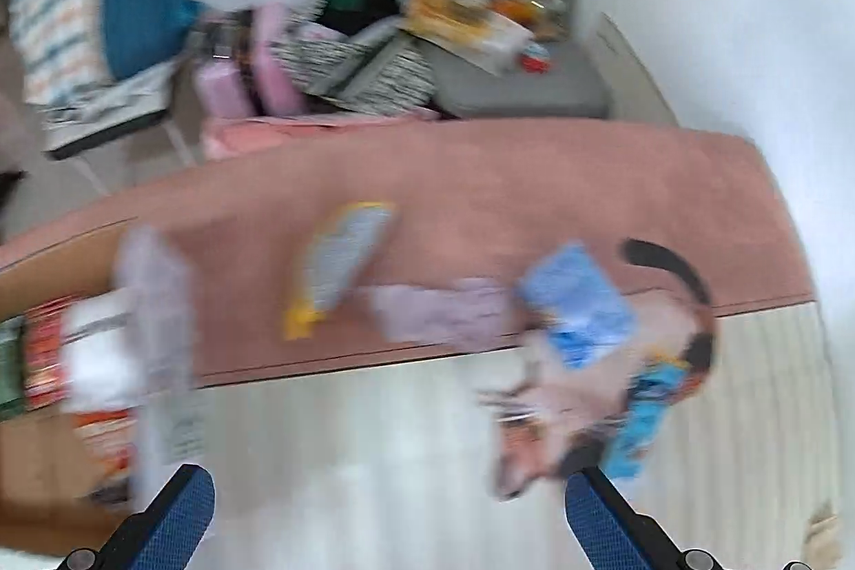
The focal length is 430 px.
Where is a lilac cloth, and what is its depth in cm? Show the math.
Location: (469, 316)
Edge pixels: (379, 322), (510, 311)
Apparent size = sqrt((510 - 379)**2 + (322 - 311)**2) = 131 px
Actual size ~ 10.3 cm
Depth = focal length * actual size / apparent size = 430 * 10.3 / 131 = 33.8 cm
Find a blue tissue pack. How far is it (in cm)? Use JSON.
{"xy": [588, 319], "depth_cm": 31.4}
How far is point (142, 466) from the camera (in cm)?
22.8
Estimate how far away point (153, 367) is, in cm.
26.3
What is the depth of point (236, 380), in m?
0.349
